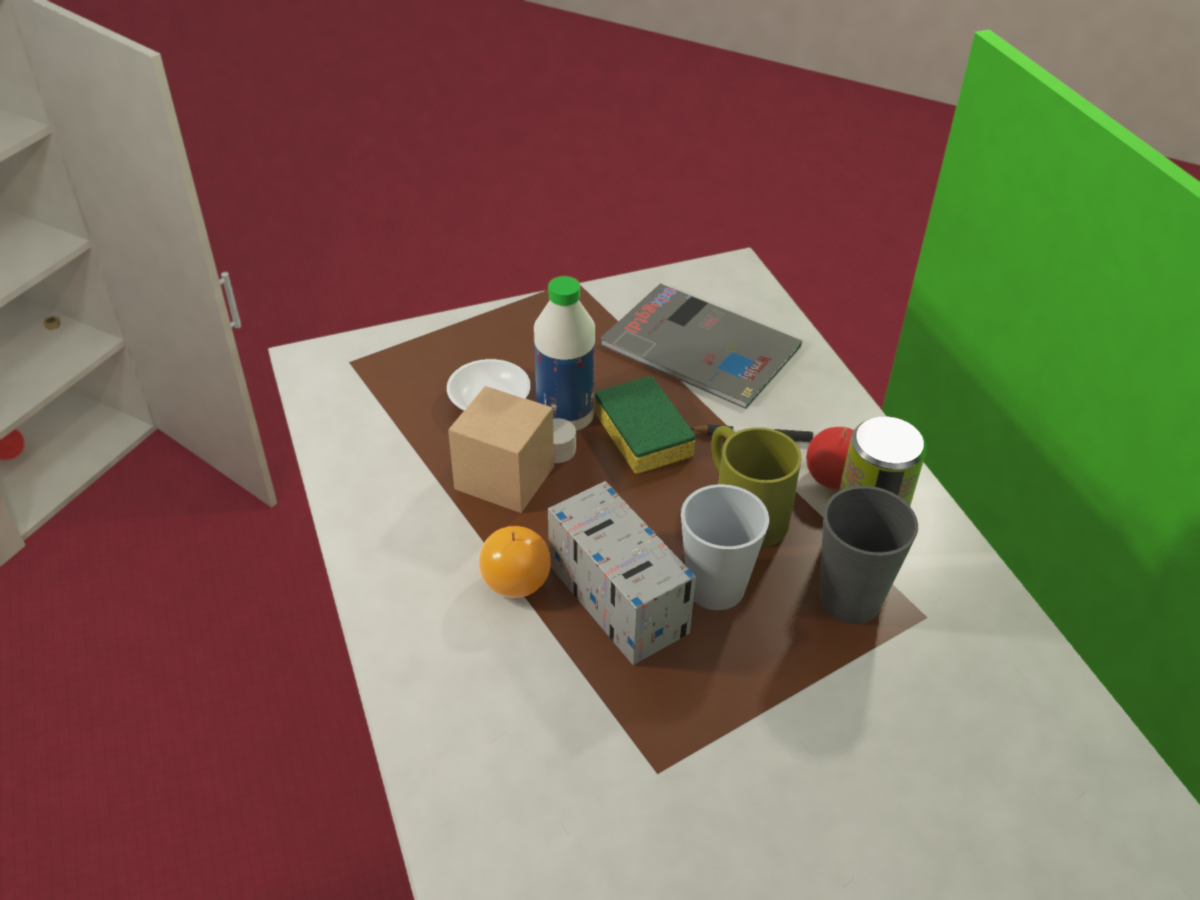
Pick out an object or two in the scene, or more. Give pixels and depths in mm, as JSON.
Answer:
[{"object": "cup", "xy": [722, 526], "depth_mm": 1052}, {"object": "mug", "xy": [761, 463], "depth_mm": 1119}]

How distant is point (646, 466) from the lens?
1.166 meters

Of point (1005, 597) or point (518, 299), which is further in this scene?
point (518, 299)

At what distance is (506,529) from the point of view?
40.93 inches

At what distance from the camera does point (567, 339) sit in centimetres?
113.1

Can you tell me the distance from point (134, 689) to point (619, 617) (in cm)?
127.7

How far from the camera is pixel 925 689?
3.251 feet

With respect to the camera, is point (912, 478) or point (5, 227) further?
point (5, 227)

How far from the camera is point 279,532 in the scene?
220.7 cm

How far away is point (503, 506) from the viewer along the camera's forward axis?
1.134m

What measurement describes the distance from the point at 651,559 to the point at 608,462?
0.214 metres

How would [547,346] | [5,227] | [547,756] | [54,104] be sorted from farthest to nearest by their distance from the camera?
[5,227], [54,104], [547,346], [547,756]

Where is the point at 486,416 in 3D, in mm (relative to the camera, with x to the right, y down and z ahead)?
(-108, -32, 1108)

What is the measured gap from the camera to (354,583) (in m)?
1.065

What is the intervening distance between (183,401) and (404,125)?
1.388 m

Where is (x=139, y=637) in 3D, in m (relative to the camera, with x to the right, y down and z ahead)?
(-0.801, 0.326, 2.028)

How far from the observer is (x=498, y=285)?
9.116ft

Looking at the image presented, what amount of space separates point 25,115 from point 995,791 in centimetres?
182.1
